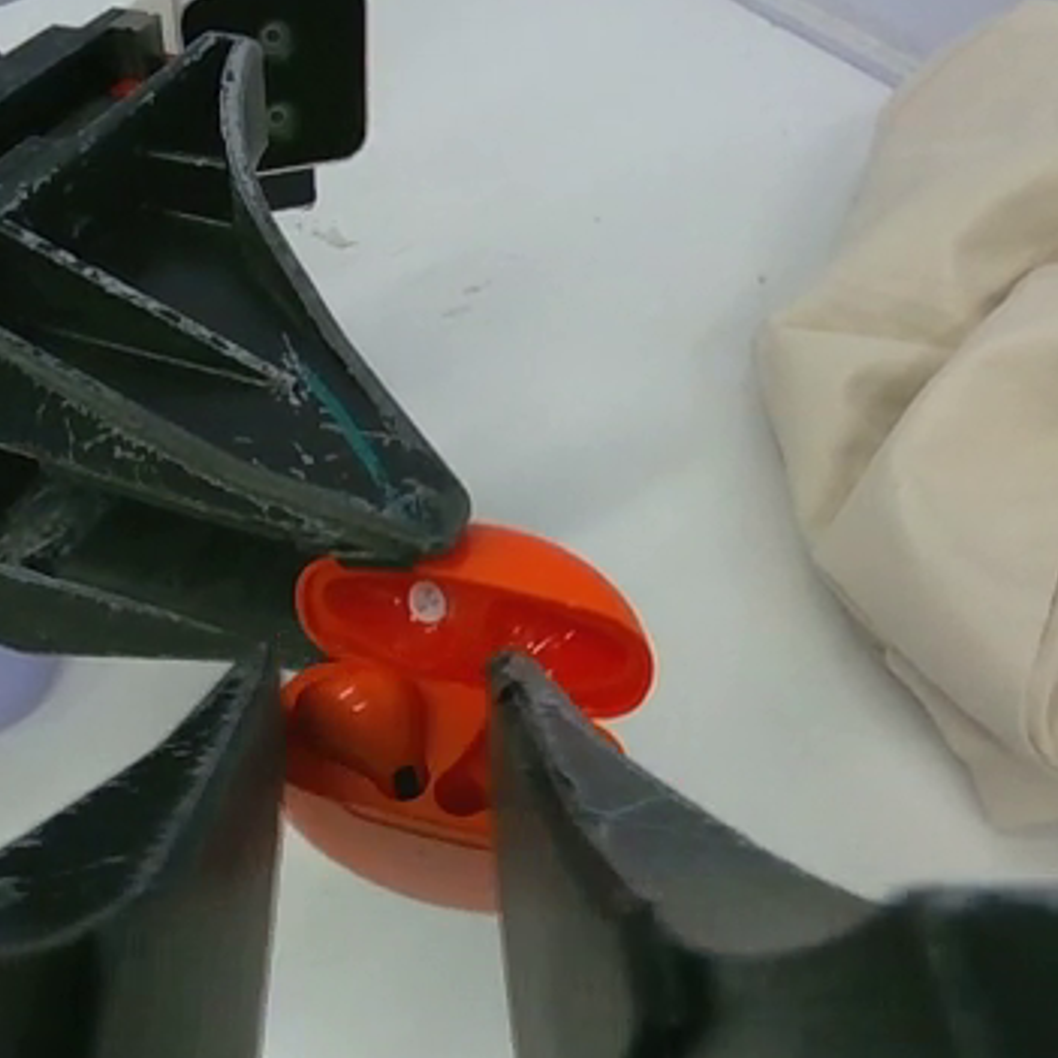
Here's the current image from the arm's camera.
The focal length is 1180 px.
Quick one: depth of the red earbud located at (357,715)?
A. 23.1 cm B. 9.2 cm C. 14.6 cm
C
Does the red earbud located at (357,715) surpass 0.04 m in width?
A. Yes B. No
B
